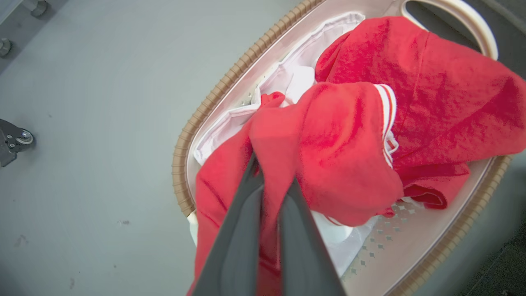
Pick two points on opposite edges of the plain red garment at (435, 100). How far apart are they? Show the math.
Physical size ≈ 15.6 cm
Opposite edges: (372, 19), (481, 158)
Size in the image = sqrt((481 - 372)^2 + (158 - 19)^2) = 177 px
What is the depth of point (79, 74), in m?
0.34
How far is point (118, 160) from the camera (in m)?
0.32
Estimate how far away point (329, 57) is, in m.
0.21
